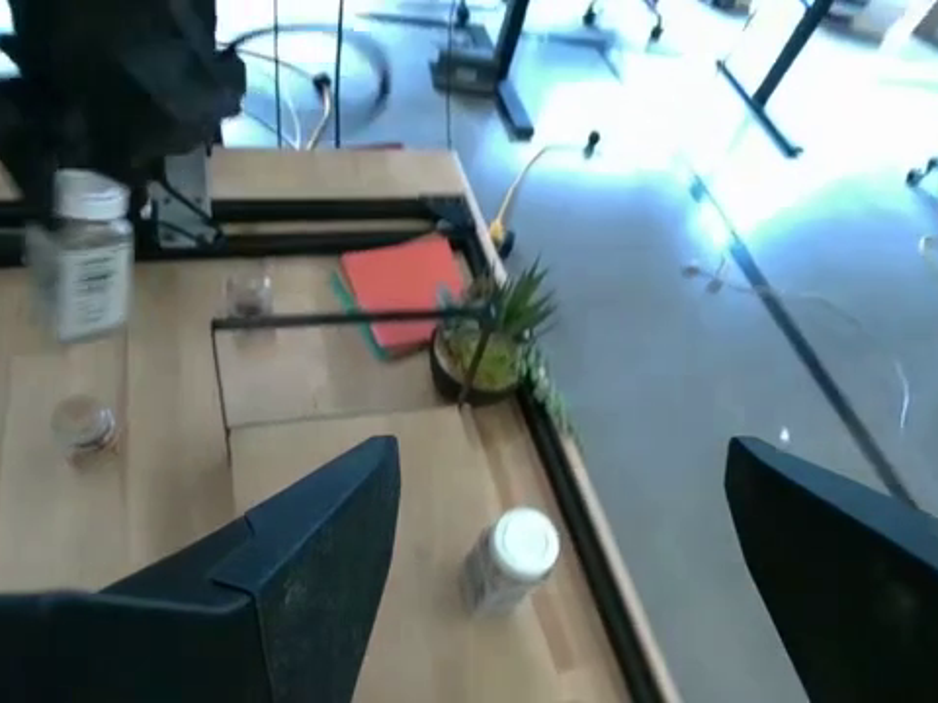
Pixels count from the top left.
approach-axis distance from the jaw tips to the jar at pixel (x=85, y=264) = 28.9 cm
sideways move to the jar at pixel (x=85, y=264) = 27.4 cm left
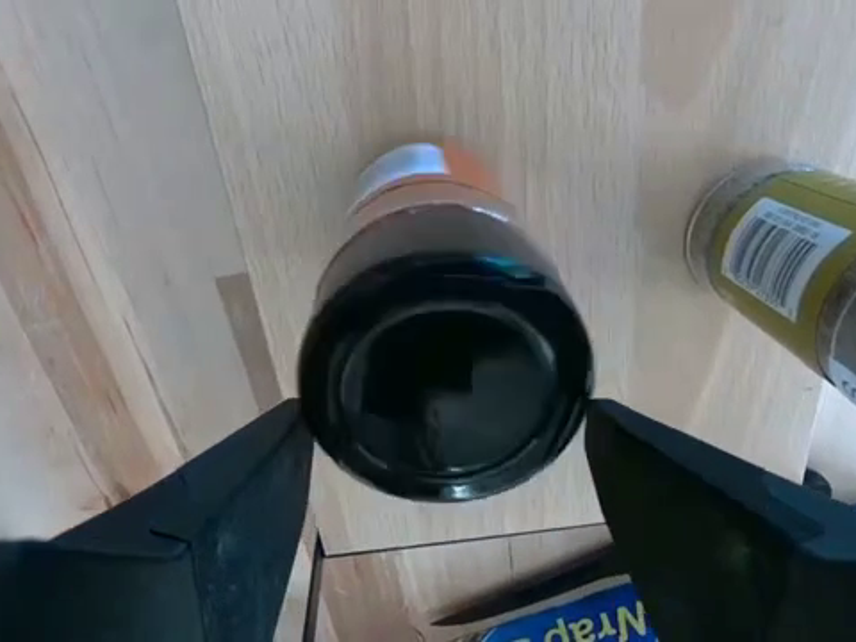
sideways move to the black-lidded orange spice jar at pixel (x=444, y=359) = 0.3 cm left
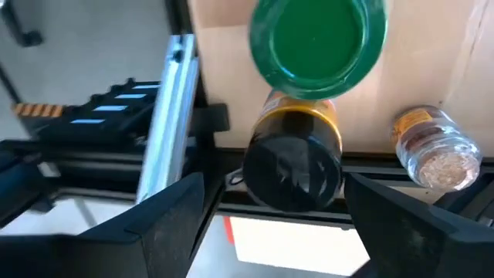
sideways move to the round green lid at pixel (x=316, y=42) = 1.2 cm right
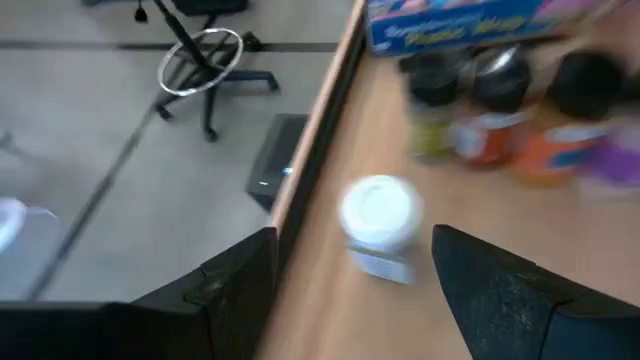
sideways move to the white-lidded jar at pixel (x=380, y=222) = 2.3 cm right
